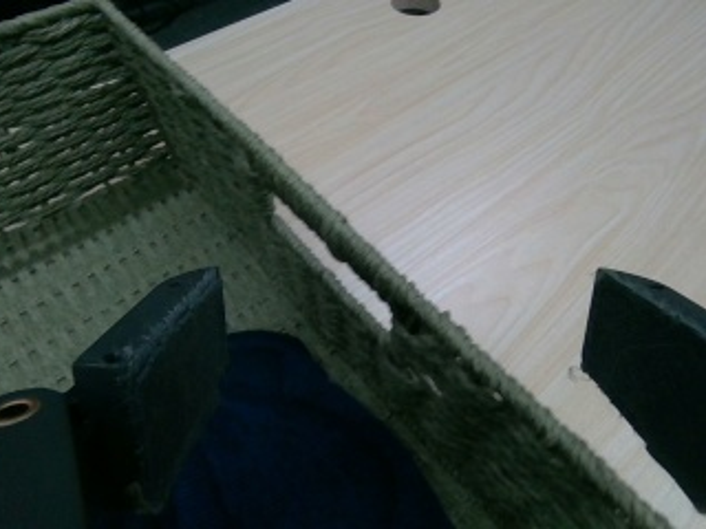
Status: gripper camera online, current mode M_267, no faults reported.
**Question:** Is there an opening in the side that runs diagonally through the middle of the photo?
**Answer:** Yes, there is a long, narrow opening just below its rim.

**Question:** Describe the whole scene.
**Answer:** A greenish woven basket sits on a pale wood-grain surface, with a dark blue item inside it. Two dark gripper fingers reach in from the lower left and the right, on either side of the basket's edge. The surface also has a round hole near the top of the view.

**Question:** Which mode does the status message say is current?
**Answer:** M_267

**Question:** Range to the surface at [376, 437]?
**Answer:** Roughly 19.6 centimeters.

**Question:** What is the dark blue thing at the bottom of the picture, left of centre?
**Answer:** Something dark blue, possibly cloth

**Question:** What distance is the basket at [62, 155] from the camera at?
**Answer:** Around 28.9 centimeters.

